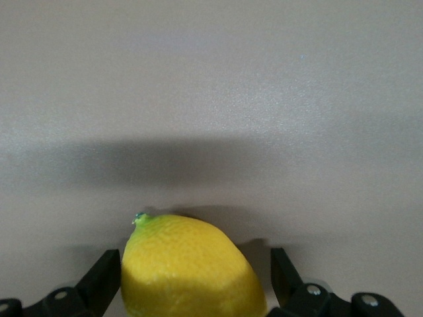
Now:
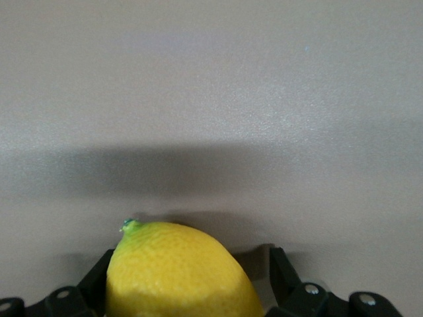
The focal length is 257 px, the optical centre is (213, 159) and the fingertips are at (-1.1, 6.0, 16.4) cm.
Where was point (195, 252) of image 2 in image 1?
[204, 240]
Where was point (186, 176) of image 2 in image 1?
[189, 171]
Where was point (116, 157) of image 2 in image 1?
[121, 151]
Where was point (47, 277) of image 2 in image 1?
[54, 269]
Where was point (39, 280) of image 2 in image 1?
[48, 271]
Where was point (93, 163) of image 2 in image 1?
[99, 157]
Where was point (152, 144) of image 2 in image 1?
[156, 142]
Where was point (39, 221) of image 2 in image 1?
[46, 214]
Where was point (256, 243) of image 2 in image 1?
[257, 236]
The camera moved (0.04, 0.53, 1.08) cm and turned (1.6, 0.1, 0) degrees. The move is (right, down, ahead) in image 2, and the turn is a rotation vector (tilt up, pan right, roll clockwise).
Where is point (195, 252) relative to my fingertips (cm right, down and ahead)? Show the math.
Match in image 1: (204, 240)
Lens distortion: small
Corrected for the turn = (204, 240) rotated by (-1.6, -0.1, 0) degrees = (203, 248)
Disparity in x = 203 - 195 = 8 px, too small to triangulate
Depth ≈ 11.5 cm
Right of the camera = (x - centre x) · depth / focal length = (195 - 213) · 11.5 / 257 = -0.8 cm
Down from the camera = (y - centre y) · depth / focal length = (252 - 159) · 11.5 / 257 = 4.2 cm
From the fingertips = (right, down, depth) - fingertips = (-0.8, 4.2, 11.5) - (-1.1, 6.0, 16.4) = (0.3, -1.8, -4.9) cm
Between the fingers? no
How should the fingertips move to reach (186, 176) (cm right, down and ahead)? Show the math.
Match in image 1: (189, 171)
Lens distortion: small
Corrected for the turn = (189, 171) rotated by (-1.6, -0.1, 0) degrees = (189, 178)
Disparity in x = 189 - 186 = 3 px, too small to triangulate
Depth ≈ 14.6 cm
Right of the camera = (x - centre x) · depth / focal length = (186 - 213) · 14.6 / 257 = -1.5 cm
Down from the camera = (y - centre y) · depth / focal length = (176 - 159) · 14.6 / 257 = 1.0 cm
From the fingertips = (right, down, depth) - fingertips = (-1.5, 1.0, 14.6) - (-1.1, 6.0, 16.4) = (-0.4, -5.0, -1.8) cm
Between the fingers? no
